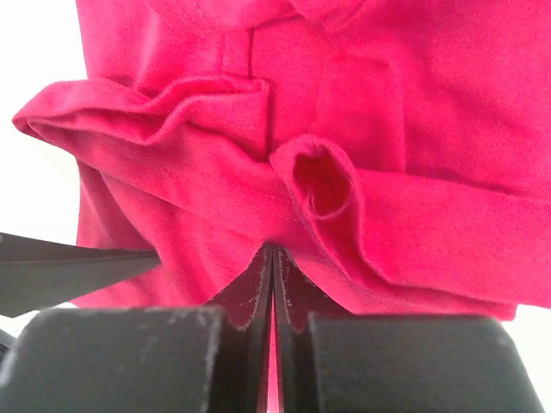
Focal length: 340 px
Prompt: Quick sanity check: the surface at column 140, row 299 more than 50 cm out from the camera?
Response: no

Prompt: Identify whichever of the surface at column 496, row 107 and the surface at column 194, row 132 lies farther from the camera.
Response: surface at column 194, row 132

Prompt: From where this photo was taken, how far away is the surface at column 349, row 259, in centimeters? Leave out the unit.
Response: 11

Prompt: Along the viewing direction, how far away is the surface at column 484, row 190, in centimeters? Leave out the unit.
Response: 11

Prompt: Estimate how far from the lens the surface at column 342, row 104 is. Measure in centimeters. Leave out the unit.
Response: 13

